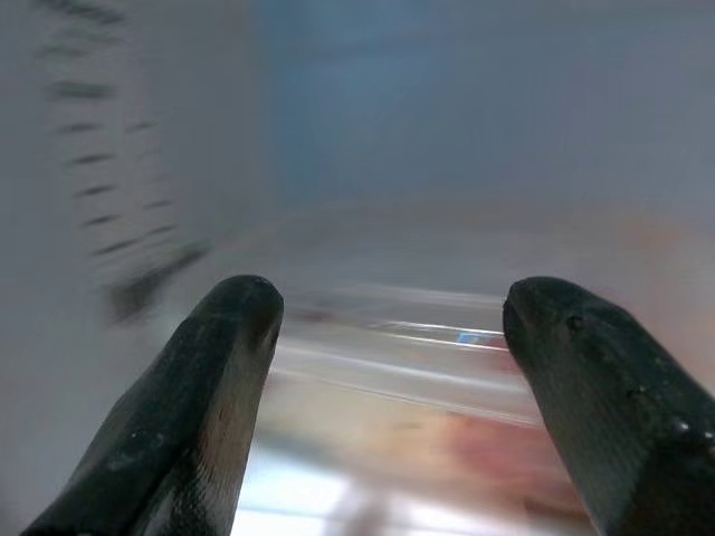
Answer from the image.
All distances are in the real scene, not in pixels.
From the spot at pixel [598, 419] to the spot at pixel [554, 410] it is 1.5 centimeters.
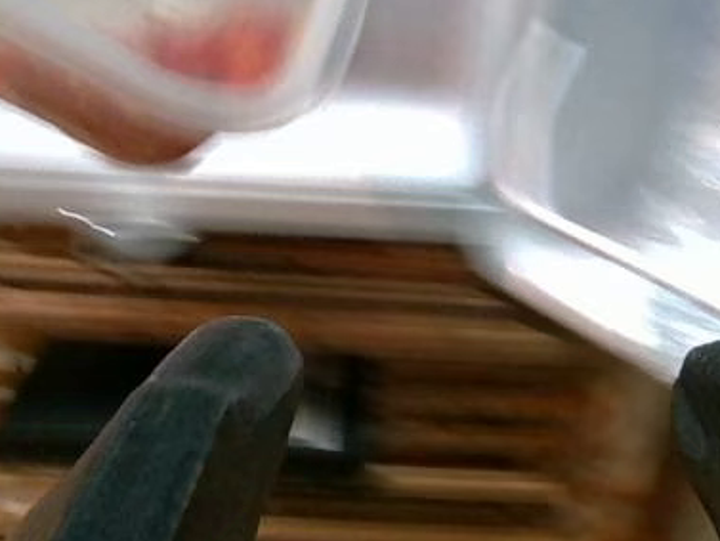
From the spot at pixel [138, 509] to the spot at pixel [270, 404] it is 2.6 centimeters.
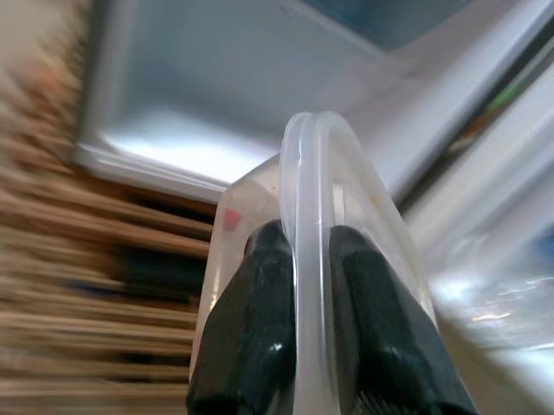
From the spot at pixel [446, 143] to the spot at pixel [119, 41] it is 37.8 centimeters.
